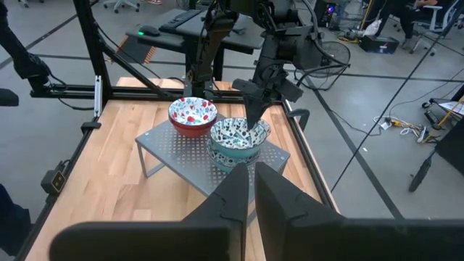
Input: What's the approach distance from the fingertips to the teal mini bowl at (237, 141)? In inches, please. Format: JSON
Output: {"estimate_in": 14.4}
